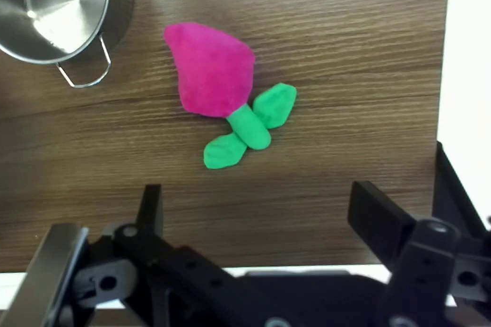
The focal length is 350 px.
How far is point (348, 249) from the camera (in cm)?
30.2
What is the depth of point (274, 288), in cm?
9.2
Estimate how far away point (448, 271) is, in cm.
9.1
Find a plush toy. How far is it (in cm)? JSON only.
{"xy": [213, 58], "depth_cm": 23.7}
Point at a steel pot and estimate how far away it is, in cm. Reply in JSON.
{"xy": [41, 23], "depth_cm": 27.7}
